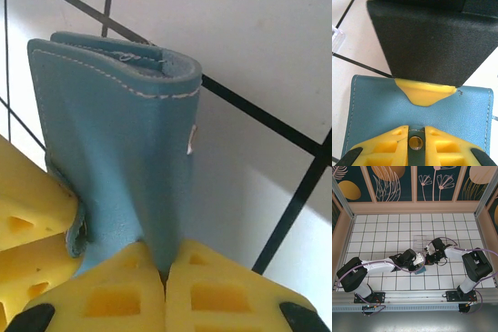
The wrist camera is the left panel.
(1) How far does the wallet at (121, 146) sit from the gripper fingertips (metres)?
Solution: 0.036 metres
